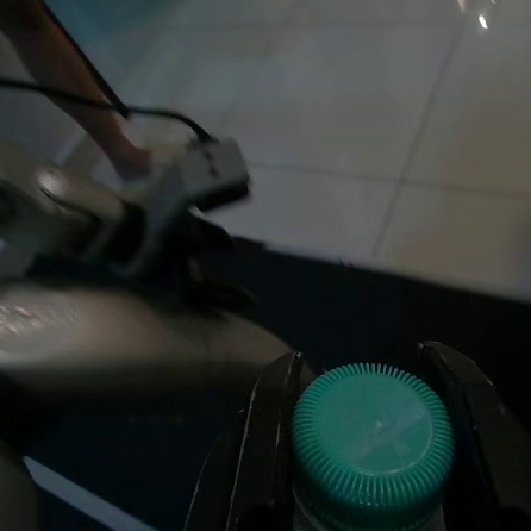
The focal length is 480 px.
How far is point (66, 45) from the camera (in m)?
1.07
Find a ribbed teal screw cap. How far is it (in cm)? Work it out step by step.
Location: (372, 426)
Endpoints: (294, 454), (453, 454)
Apparent span = 453 − 294 = 159 px
Physical span ≈ 2.6 cm
Depth = focal length × physical span / apparent span = 480 × 2.6 / 159 = 7.8 cm
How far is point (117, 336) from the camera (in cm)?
31.0
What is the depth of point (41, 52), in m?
1.04
